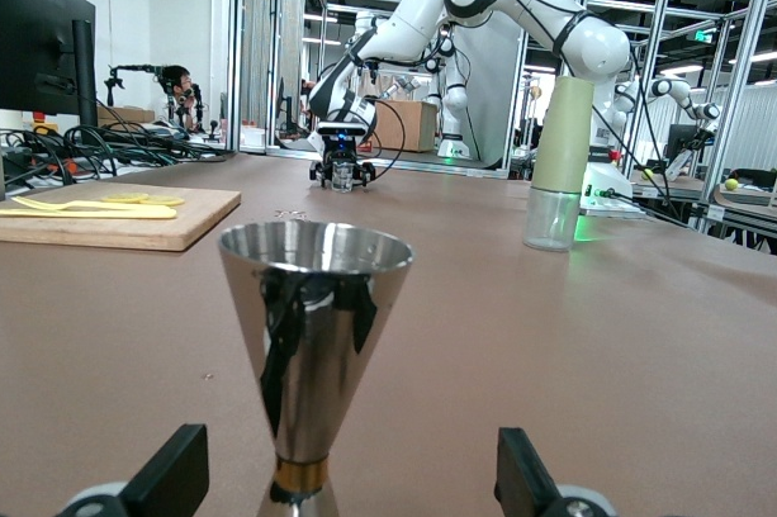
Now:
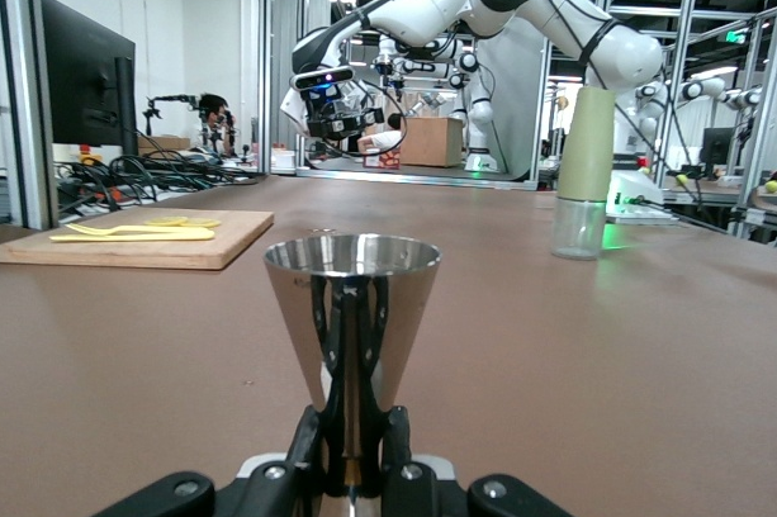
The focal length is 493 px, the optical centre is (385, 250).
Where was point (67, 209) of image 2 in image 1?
[16, 181]
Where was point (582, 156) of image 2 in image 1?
[558, 147]
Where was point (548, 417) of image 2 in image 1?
[523, 417]
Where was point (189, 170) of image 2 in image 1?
[152, 144]
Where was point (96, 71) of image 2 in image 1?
[52, 33]
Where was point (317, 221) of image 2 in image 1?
[286, 202]
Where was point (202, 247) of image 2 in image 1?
[162, 227]
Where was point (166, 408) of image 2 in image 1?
[114, 405]
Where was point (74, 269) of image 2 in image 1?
[19, 246]
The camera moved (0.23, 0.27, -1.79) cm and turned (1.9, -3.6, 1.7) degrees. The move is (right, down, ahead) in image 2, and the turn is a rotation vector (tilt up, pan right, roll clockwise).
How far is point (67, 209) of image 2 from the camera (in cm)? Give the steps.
Match in image 1: (16, 181)
Lens distortion: small
Corrected for the turn = (16, 181) rotated by (-1.9, 3.6, -1.7) degrees = (62, 210)
Disparity in x = 62 − 67 = -5 px, too small to triangulate
Estimated depth ≈ 79.2 cm
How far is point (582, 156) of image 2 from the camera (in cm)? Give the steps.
Match in image 1: (558, 147)
Lens distortion: small
Corrected for the turn = (558, 147) rotated by (-1.9, 3.6, -1.7) degrees = (589, 156)
Disparity in x = 589 − 582 = 7 px, too small to triangulate
Estimated depth ≈ 66.9 cm
